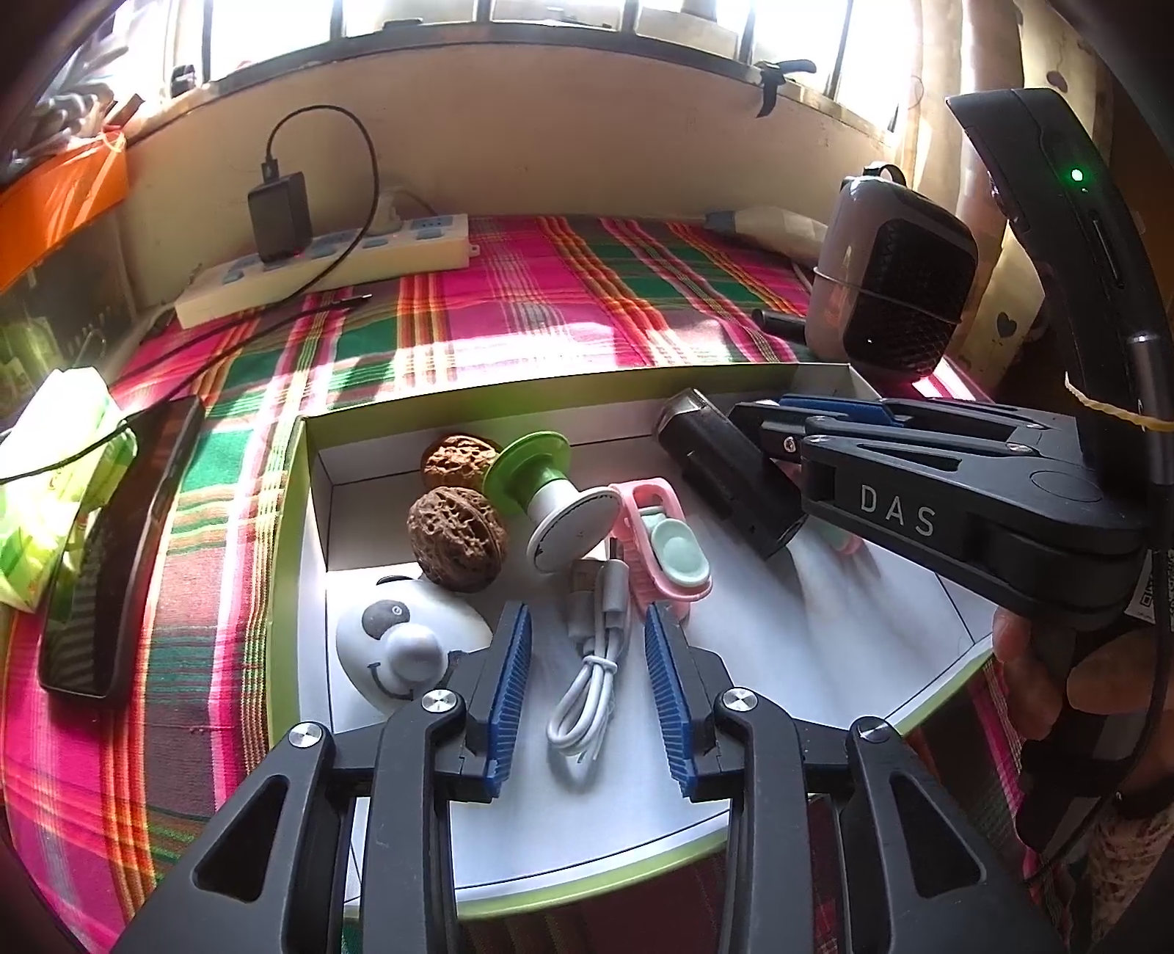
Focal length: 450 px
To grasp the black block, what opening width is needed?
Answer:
Something like 26mm.
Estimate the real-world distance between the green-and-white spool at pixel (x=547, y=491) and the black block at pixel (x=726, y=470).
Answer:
Straight line: 63mm.
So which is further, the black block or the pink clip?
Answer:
That's the black block.
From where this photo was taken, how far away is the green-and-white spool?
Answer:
I'd estimate 132mm.
